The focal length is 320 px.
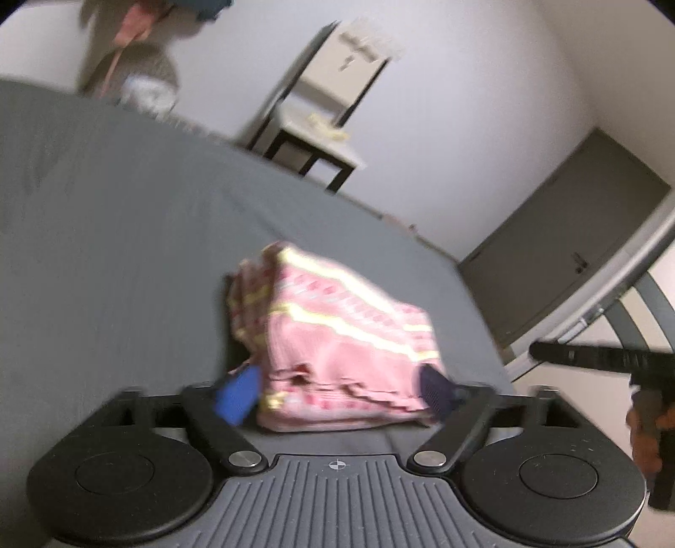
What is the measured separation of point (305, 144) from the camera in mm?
1122

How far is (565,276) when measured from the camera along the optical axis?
2.065m

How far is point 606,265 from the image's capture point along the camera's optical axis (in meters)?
1.763

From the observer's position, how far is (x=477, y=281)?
276.7cm

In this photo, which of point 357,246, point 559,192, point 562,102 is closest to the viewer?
point 357,246

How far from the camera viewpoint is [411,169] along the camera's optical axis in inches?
73.62

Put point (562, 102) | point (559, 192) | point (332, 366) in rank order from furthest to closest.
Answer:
point (559, 192), point (562, 102), point (332, 366)

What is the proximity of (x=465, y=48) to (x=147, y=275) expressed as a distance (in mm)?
1957

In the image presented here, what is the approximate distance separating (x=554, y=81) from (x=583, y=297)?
165.6cm

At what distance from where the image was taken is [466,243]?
259.8cm

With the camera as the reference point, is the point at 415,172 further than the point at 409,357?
Yes

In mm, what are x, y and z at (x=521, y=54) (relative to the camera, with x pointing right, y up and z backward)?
(1197, 1531, -1320)

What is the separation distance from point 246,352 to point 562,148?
297.4cm

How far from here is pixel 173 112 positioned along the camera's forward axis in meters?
1.261

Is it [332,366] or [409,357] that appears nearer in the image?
[332,366]

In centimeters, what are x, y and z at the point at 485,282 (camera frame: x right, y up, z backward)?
(139.1, 9.9, -269.2)

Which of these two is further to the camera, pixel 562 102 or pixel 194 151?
pixel 562 102

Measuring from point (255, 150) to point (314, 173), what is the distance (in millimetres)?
386

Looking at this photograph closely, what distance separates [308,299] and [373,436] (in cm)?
14.1

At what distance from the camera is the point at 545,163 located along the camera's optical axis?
208.8 cm

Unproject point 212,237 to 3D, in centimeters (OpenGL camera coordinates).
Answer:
(-12.7, 5.8, -30.7)

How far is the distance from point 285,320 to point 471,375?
0.387 m

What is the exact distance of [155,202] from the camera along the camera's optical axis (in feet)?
0.926
